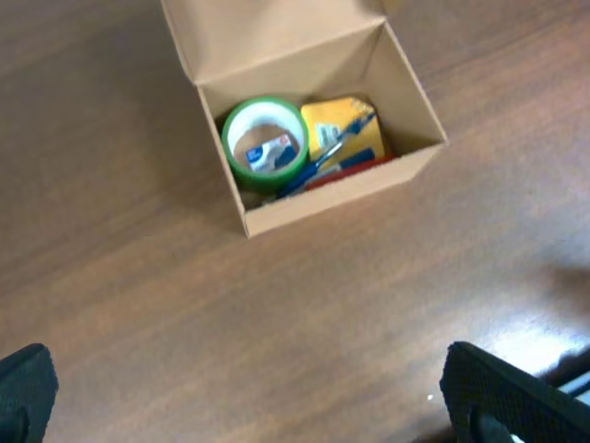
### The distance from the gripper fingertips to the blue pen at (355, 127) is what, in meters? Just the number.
0.386

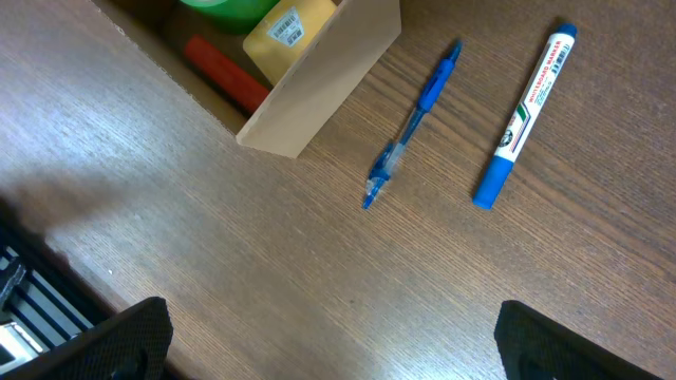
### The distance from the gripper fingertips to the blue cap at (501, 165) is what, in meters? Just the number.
0.198

